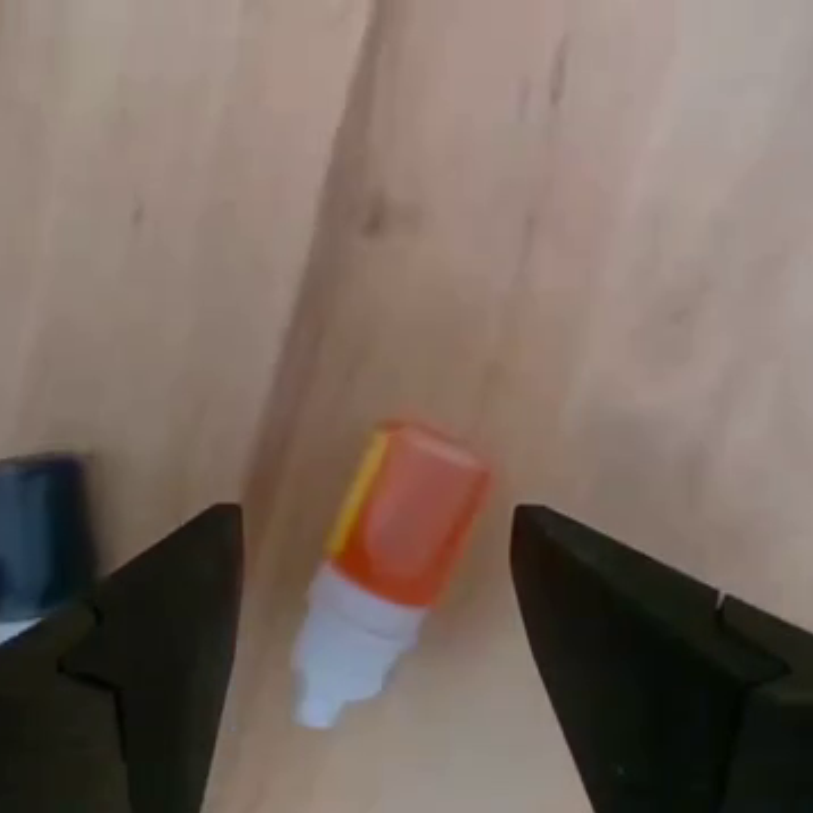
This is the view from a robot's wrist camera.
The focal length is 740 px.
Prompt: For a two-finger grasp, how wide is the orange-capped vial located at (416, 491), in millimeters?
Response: Approx. 17 mm

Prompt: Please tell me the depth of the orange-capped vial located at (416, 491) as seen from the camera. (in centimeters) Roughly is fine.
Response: Approx. 11 cm

